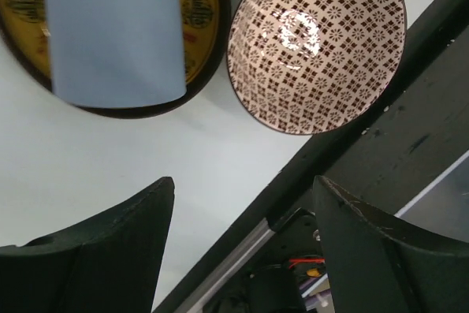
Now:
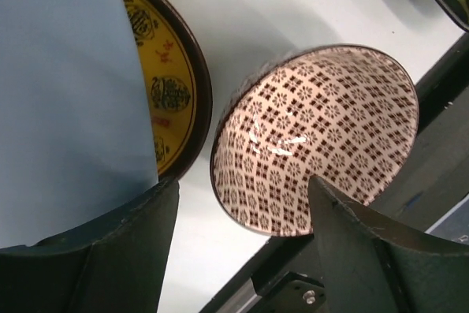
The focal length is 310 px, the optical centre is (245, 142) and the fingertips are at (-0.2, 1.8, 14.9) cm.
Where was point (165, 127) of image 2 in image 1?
[192, 42]
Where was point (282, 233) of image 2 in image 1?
[288, 131]
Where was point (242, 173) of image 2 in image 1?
[255, 82]
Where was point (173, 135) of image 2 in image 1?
[198, 49]
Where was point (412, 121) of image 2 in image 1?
[402, 27]
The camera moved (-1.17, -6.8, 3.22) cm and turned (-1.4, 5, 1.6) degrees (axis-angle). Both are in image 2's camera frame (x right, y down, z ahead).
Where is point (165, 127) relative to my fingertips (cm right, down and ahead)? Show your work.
Match in image 1: (192, 42)
Lens distortion: small
Without the rotation = (192, 42) rotated by (1.4, -5, -1.6) degrees = (160, 33)
Disparity in y = 33 - 127 = -94 px
Pixels from centre = 33 - 142 = -109 px
Depth = (focal length * move down - pixels from centre * move ahead) / disparity = (310 * (-6.8) - (-109) * 3.22) / (-94) = (-2108 - (-350.98)) / (-94) = -1757.02 / (-94) = 18.7 cm
Right of the camera = (x - centre x) * depth / focal length = (165 - 245) * 18.7 / 310 = -4.8 cm
Down from the camera = (y - centre y) * depth / focal length = (127 - 142) * 18.7 / 310 = -0.9 cm
From the fingertips = (right, down, depth) - fingertips = (-4.8, -0.9, 18.7) - (-0.2, 1.8, 14.9) = (-4.6, -2.7, 3.8) cm
Would the fingertips close on that exact spot? no
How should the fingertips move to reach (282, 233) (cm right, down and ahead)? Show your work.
Match in image 1: (288, 131)
Lens distortion: small
Without the rotation = (288, 131) rotated by (1.4, -5, -1.6) degrees = (260, 123)
Disparity in y = 123 - 233 = -110 px
Pixels from centre = 123 - 142 = -19 px
Depth = (focal length * move down - pixels from centre * move ahead) / disparity = (310 * (-6.8) - (-19) * 3.22) / (-110) = (-2108 - (-61.18)) / (-110) = -2046.82 / (-110) = 18.6 cm
Right of the camera = (x - centre x) * depth / focal length = (282 - 245) * 18.6 / 310 = 2.2 cm
Down from the camera = (y - centre y) * depth / focal length = (233 - 142) * 18.6 / 310 = 5.5 cm
From the fingertips = (right, down, depth) - fingertips = (2.2, 5.5, 18.6) - (-0.2, 1.8, 14.9) = (2.4, 3.7, 3.7) cm
Would the fingertips close on that exact spot? no
